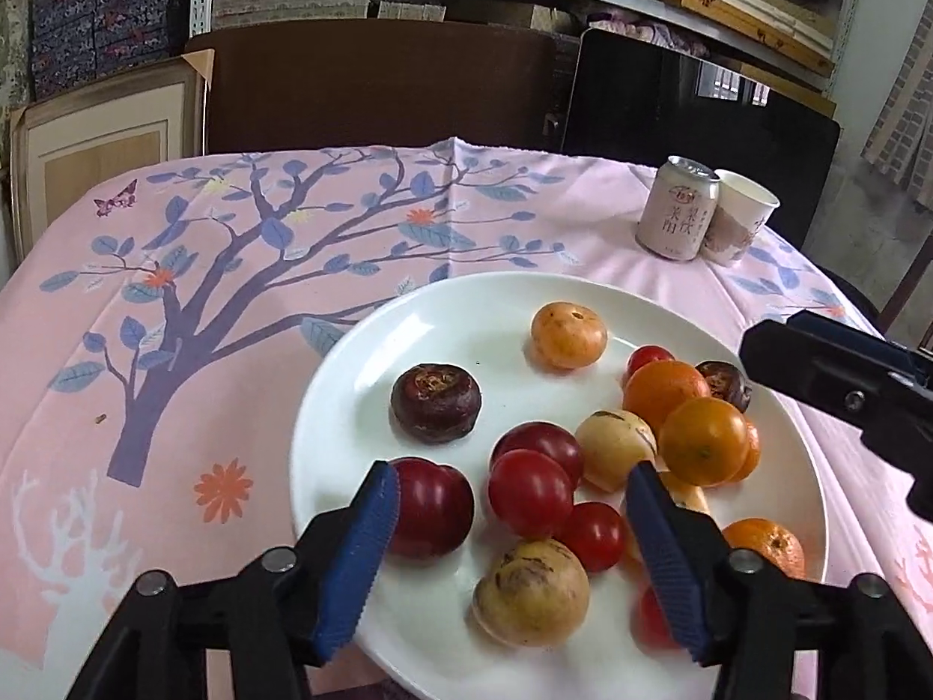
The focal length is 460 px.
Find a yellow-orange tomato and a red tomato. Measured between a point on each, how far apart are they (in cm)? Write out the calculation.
Yellow-orange tomato: pixel (570, 338), depth ≈ 24.7 cm
Red tomato: pixel (528, 486), depth ≈ 14.8 cm
Gap in the image plane ≈ 5.9 cm
Depth gap = 24.7 - 14.8 = 9.9 cm
Distance = sqrt(gap in the image plane^2 + depth gap^2) = sqrt(5.9^2 + 9.9^2) = 11.5 cm
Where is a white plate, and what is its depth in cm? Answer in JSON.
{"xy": [594, 693], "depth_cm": 13.4}
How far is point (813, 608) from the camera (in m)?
0.063
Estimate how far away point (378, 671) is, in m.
0.138
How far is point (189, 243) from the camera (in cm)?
30.3
